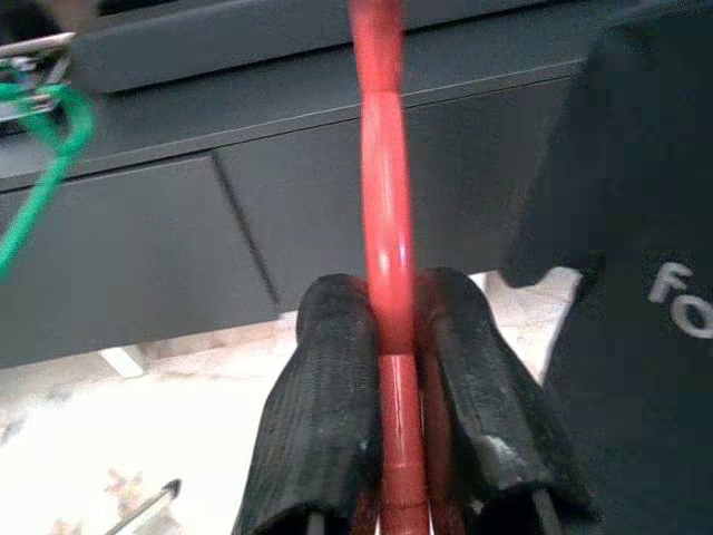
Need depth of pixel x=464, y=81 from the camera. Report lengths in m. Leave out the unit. 0.521
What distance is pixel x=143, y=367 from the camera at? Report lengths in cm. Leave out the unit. 100.6
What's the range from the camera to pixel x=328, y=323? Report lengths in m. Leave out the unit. 0.074
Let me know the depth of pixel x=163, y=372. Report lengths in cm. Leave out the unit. 101.2
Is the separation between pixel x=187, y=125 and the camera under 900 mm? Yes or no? yes
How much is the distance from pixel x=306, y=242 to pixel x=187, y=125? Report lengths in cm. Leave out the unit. 21.9
